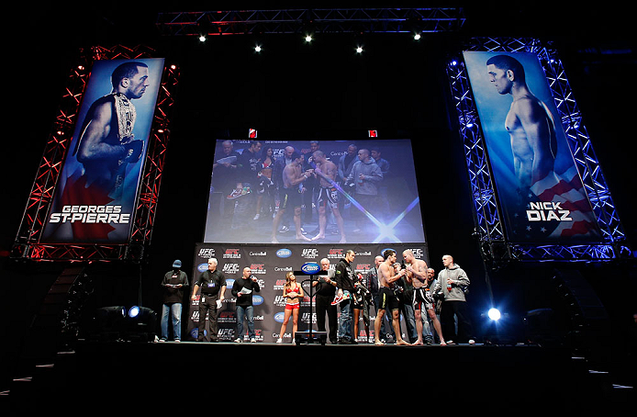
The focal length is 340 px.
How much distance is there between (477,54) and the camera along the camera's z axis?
457 inches

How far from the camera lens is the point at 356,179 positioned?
11.6m

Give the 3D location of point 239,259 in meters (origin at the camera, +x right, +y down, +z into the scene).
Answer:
(-2.46, 1.58, 10.52)

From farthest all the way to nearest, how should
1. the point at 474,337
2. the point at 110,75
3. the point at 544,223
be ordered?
the point at 110,75 → the point at 544,223 → the point at 474,337

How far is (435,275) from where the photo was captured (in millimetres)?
10812

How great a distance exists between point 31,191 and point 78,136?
6.65 feet

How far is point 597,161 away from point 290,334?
1007 centimetres

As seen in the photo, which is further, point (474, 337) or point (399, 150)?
point (399, 150)

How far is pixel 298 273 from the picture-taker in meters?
6.29

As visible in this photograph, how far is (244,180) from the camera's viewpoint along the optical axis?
37.9ft

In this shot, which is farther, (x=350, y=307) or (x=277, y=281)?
(x=277, y=281)

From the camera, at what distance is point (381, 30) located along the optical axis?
36.1 feet

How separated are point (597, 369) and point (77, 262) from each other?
12101 millimetres

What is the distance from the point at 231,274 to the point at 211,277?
6.19 ft

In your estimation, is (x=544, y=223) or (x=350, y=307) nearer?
(x=350, y=307)

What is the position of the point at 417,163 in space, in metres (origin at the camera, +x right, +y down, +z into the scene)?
(3.45, -1.56, 11.88)

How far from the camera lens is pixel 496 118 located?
10555 mm

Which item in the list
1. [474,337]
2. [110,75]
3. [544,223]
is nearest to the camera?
[474,337]

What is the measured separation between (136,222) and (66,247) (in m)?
1.74

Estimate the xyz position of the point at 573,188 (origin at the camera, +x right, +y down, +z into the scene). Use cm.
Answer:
(718, -56, 957)

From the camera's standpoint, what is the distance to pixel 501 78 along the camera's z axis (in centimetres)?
1121

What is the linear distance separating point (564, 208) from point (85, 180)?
1345cm

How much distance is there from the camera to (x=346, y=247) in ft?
35.0
